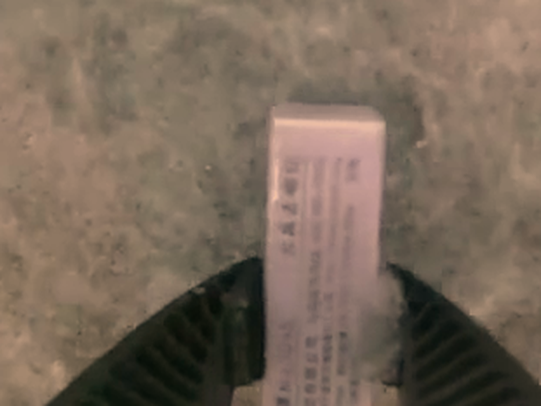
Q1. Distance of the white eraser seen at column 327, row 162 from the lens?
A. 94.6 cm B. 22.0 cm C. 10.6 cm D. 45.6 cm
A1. C

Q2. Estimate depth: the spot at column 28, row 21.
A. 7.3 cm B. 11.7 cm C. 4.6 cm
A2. B

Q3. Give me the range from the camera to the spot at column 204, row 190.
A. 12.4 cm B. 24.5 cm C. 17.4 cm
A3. A

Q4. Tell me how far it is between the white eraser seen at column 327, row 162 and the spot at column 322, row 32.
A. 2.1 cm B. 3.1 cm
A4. A

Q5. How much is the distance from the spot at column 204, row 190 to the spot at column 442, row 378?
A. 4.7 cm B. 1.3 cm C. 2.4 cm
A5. A

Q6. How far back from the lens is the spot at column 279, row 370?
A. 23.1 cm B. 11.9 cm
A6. B

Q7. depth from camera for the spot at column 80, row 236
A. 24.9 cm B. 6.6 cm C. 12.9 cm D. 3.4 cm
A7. C

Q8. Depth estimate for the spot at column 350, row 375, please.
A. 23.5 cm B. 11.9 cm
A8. B

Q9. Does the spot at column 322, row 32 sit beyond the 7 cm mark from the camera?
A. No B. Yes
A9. B

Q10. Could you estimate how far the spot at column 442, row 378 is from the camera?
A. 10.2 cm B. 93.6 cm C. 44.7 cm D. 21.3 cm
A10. A

